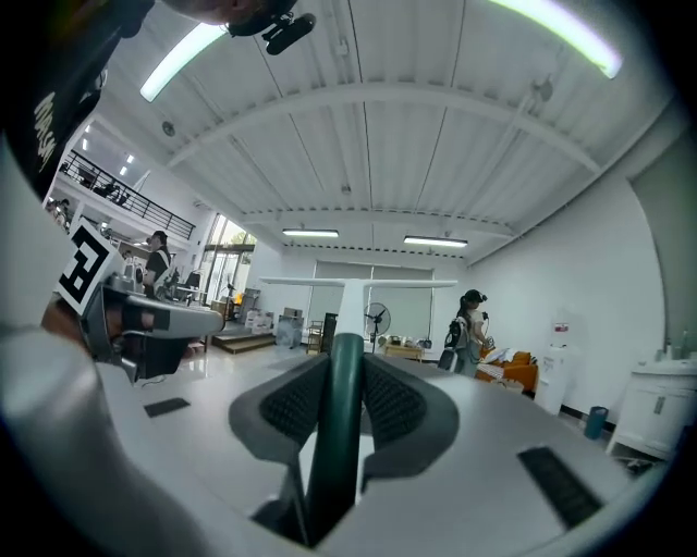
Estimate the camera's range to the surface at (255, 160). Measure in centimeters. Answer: 172.1cm or so.
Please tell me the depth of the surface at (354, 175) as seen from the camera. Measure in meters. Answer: Somewhere near 1.944m.
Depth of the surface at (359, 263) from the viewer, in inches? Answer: Roughly 176.6in.
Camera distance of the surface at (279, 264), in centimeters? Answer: Around 482.5cm.
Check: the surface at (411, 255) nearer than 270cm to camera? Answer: no
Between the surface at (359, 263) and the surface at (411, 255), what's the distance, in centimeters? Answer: Straight line: 141.6cm.
